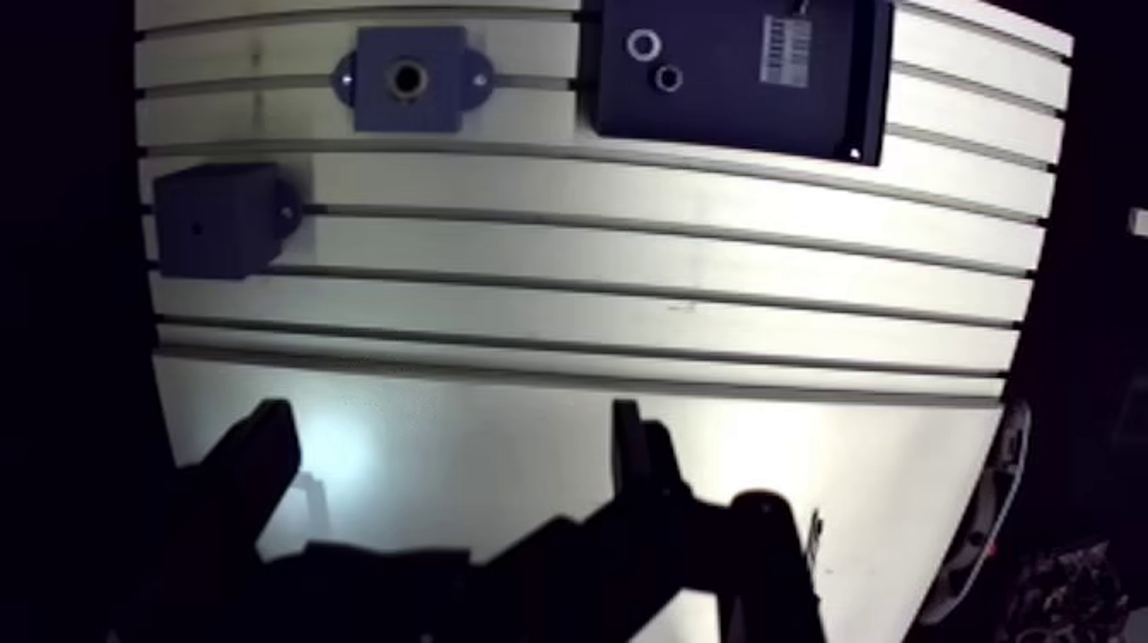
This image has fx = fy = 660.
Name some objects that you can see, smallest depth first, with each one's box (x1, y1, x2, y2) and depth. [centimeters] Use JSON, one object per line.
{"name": "blue mounting block", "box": [331, 27, 494, 133], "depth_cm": 41.4}
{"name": "dark blue metal box", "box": [594, 0, 892, 164], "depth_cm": 42.6}

